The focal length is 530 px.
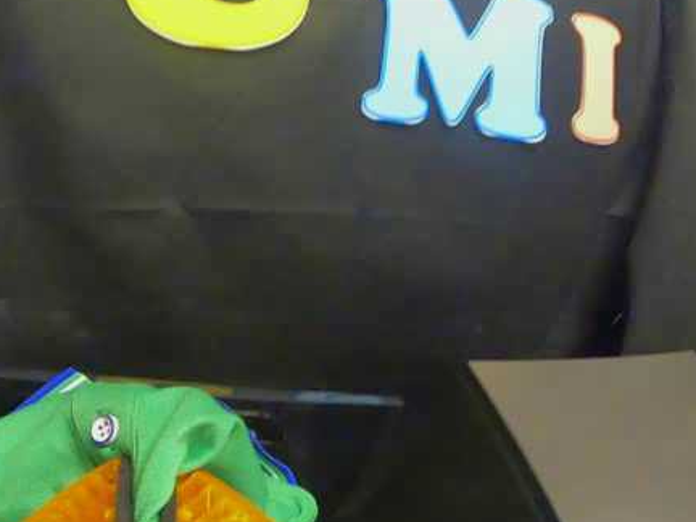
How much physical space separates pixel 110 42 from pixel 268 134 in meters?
0.28

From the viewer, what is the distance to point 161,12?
64.2cm

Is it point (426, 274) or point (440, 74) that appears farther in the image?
point (426, 274)

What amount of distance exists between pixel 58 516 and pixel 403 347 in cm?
96.8

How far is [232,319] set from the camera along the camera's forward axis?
86.6cm

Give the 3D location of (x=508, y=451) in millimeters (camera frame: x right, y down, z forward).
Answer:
(128, 153, 352)

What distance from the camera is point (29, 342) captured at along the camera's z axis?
70.2cm

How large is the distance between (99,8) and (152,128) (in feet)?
0.71

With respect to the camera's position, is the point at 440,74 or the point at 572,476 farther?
the point at 440,74

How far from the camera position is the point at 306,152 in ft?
2.67

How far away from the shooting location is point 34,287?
0.68 meters

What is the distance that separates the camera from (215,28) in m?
0.69

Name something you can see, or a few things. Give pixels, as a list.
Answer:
- green garment [34,463]

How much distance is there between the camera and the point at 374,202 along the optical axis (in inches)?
35.02

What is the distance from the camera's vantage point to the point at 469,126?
2.944ft

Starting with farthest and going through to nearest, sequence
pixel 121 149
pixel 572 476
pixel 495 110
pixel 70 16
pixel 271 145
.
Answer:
1. pixel 495 110
2. pixel 271 145
3. pixel 121 149
4. pixel 70 16
5. pixel 572 476

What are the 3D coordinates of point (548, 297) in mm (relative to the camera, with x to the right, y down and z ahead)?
(469, 94, 1148)

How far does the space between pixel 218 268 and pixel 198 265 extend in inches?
1.29
